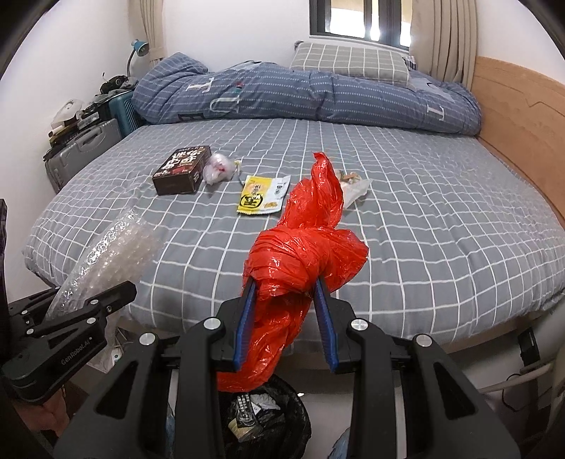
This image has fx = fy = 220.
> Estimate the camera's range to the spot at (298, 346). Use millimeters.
The camera is 229 millimeters from the spot at (298, 346).
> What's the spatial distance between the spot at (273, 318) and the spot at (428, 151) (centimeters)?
Roughly 80.8 centimeters.
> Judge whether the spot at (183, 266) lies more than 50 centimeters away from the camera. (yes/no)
No.
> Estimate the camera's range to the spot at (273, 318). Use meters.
About 0.110 meters from the camera.
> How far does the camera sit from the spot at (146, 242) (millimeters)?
154 millimeters from the camera.
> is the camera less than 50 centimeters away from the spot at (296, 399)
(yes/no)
Yes.
